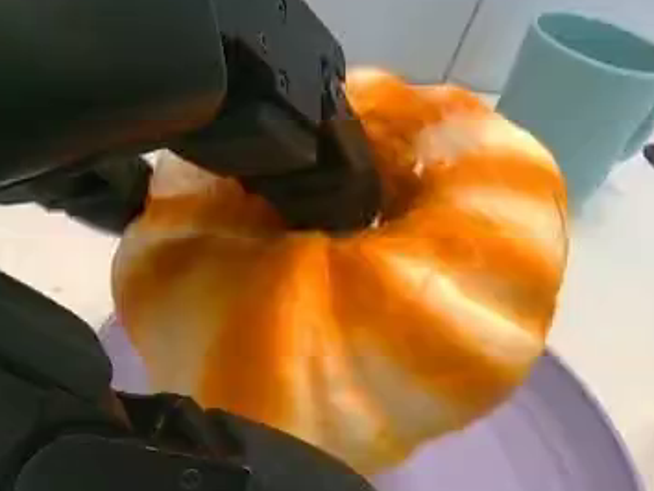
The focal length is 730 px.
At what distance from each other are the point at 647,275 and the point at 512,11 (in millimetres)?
195

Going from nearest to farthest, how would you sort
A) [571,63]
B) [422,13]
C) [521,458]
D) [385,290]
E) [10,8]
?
[10,8] → [385,290] → [521,458] → [571,63] → [422,13]

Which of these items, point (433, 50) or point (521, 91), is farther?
point (433, 50)

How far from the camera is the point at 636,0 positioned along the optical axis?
0.524 meters

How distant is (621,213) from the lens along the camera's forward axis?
479mm

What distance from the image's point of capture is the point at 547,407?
0.293 meters

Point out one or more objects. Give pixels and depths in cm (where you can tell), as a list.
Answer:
- bread [375, 299]
- teal mug [582, 93]: 39.8 cm

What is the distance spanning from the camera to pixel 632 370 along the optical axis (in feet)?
1.197

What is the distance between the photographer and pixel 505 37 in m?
0.519

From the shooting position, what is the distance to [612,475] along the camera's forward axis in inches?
10.66

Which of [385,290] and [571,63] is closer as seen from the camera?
[385,290]

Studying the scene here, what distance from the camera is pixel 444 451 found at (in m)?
0.281

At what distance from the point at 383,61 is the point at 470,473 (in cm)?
31.4

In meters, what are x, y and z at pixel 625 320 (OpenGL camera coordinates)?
(0.153, -0.040, -0.394)

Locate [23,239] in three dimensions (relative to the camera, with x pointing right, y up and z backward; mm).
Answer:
(-139, 3, -322)

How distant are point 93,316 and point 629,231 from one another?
0.327 m

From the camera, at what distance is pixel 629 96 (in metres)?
0.399

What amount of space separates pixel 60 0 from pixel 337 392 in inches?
3.58
